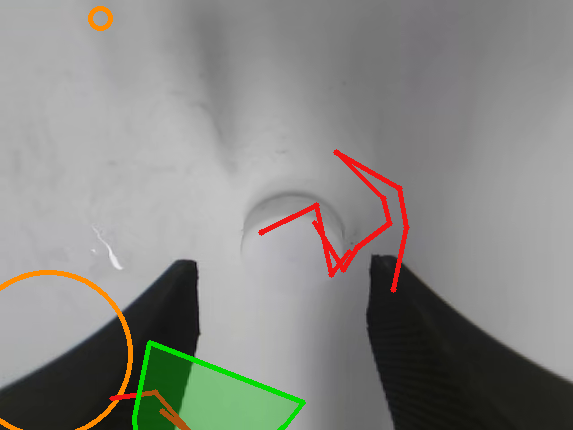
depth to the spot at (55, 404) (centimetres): 6.1
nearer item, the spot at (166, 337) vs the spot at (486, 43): spot at (166, 337)
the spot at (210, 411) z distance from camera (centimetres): 23.5
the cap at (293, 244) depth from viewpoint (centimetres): 16.2
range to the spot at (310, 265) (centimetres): 16.6
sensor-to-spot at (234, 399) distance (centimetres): 22.9
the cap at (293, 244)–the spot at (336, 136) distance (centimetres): 4.3
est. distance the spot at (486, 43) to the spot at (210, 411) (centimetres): 21.5
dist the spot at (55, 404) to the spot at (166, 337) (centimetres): 3.2
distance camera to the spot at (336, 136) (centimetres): 14.7
